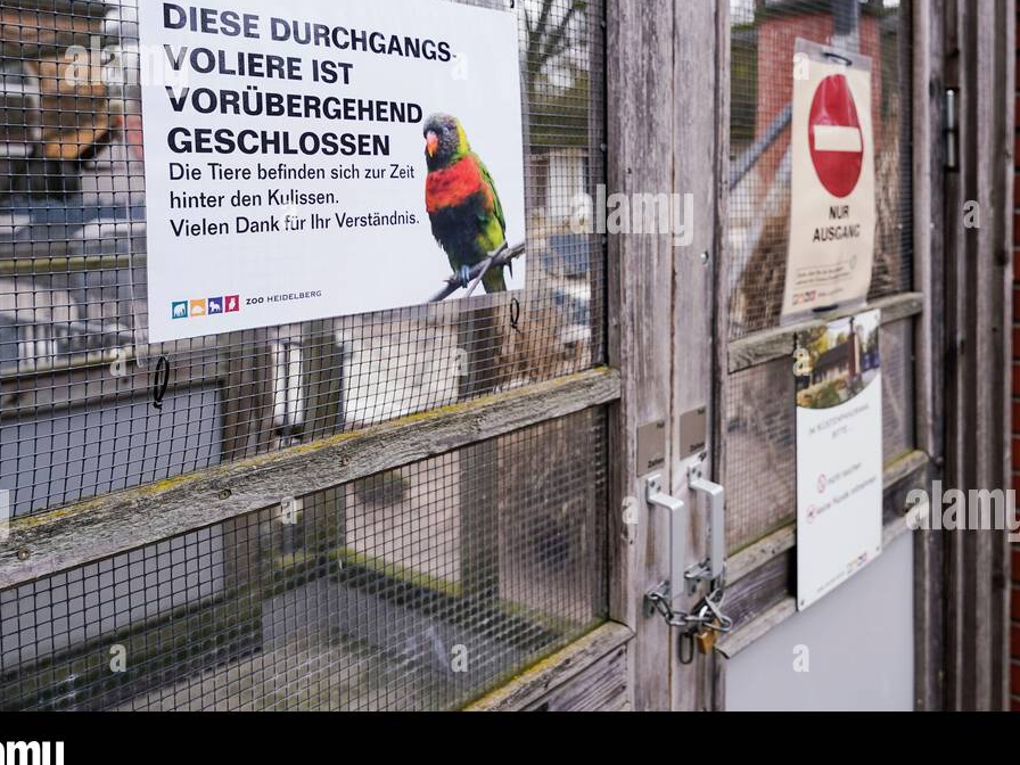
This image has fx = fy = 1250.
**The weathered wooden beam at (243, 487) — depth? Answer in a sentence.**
Along the camera's viewing axis, the weathered wooden beam at (243, 487) is 110.6 centimeters out.

